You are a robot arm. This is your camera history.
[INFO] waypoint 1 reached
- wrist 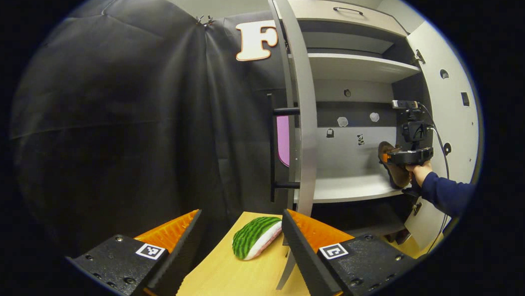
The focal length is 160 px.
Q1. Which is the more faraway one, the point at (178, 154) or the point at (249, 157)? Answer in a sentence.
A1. That would be the point at (249, 157).

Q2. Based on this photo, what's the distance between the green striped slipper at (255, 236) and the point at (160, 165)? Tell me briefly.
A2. roughly 20.3 inches

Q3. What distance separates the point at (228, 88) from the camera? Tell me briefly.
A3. 29.2 inches from the camera.

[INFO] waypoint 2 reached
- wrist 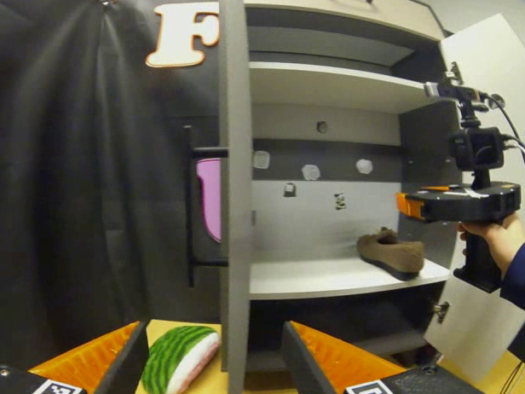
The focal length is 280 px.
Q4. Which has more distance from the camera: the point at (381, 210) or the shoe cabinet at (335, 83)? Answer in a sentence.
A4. The point at (381, 210), it's more distant.

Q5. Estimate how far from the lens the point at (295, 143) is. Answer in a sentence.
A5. I'd estimate 27.3 inches.

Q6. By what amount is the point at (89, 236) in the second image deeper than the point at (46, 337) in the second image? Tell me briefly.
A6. 10.0 inches, approximately.

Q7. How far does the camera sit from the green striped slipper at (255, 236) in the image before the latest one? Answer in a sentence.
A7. The camera is 23.9 inches from the green striped slipper at (255, 236) in the image before the latest one.

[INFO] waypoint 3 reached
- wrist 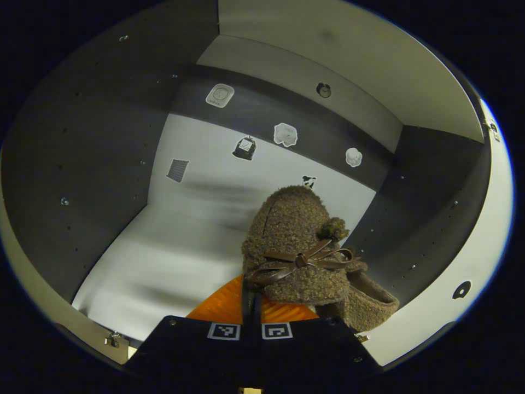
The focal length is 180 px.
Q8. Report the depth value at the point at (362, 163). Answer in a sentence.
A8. I'd estimate 12.8 inches.

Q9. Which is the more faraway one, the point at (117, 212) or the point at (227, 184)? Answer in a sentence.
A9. The point at (227, 184) is the farther one.

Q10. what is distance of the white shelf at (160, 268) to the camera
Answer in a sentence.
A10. I'd say 7.4 inches.

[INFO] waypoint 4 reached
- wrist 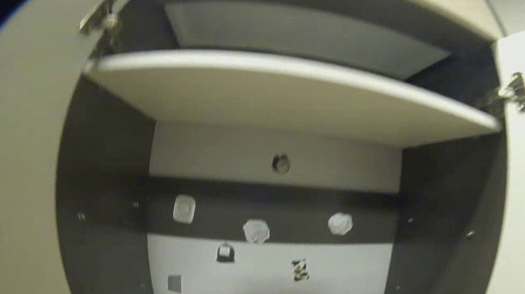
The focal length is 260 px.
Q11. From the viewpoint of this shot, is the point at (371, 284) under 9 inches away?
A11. nope

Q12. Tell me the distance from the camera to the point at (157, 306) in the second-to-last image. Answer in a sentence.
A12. It's 5.2 inches away.

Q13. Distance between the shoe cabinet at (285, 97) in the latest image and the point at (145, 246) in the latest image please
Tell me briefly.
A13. Roughly 14.6 inches in a straight line.

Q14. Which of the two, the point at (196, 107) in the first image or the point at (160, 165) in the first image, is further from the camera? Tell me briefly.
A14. The point at (196, 107) in the first image, I'd say.

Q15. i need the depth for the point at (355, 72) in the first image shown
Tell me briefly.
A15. 17.0 inches.

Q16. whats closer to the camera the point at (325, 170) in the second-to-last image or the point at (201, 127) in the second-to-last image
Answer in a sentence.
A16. The point at (201, 127) in the second-to-last image is nearer.

